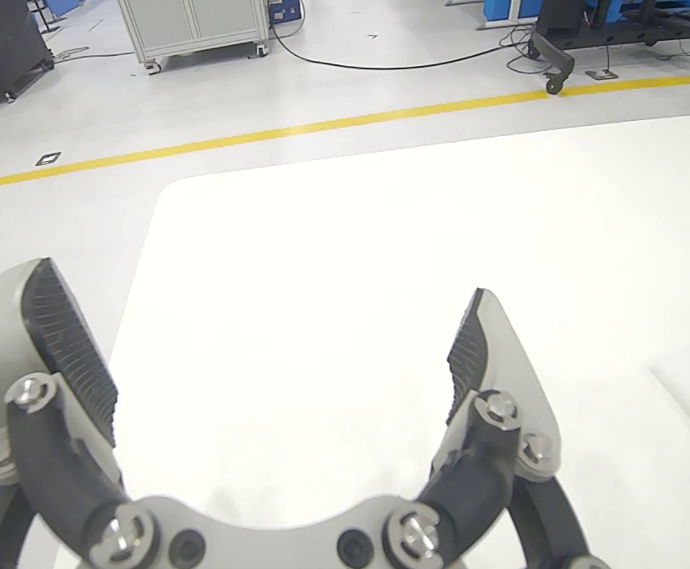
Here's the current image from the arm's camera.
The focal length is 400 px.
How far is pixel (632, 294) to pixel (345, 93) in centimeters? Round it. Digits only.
210
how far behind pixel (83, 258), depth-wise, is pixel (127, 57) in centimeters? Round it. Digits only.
150
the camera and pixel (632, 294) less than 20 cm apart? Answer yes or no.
No
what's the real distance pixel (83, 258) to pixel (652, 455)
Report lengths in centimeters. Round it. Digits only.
166
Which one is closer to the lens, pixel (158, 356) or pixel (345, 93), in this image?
pixel (158, 356)
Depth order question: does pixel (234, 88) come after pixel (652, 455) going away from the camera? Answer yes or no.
Yes
